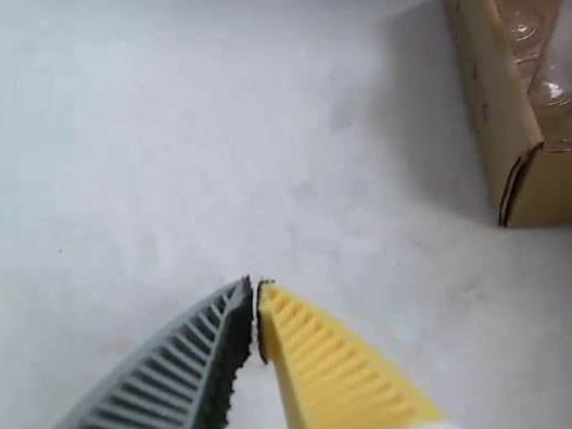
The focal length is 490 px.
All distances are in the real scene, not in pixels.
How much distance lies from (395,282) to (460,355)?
1.41 inches

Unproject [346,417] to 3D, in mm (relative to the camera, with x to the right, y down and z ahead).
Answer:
(11, 36, 88)

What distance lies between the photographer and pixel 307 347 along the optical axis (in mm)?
108

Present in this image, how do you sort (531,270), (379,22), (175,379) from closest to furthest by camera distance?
1. (175,379)
2. (531,270)
3. (379,22)

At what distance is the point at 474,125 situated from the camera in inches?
9.19

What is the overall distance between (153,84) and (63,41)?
0.091m

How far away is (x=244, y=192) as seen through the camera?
238 millimetres

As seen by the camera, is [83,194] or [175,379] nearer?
[175,379]

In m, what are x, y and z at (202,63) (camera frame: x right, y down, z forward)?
(-0.051, -0.091, 0.294)

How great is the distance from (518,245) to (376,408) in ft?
0.441

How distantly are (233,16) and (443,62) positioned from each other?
0.137 meters

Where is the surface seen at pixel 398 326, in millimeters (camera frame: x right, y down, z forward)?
(44, 43, 192)

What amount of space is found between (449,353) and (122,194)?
0.171 metres

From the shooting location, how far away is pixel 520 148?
0.174m

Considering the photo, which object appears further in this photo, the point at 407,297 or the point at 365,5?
the point at 365,5

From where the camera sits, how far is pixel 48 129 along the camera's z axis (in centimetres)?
28.7

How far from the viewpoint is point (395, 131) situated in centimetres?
23.9

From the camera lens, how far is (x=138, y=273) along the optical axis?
0.225 meters

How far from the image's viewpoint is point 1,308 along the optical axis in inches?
8.98

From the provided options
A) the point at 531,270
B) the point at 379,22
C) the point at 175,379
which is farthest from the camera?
the point at 379,22

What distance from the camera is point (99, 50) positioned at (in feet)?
1.047

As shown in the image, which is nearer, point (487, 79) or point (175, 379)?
point (175, 379)

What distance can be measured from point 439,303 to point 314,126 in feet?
0.357
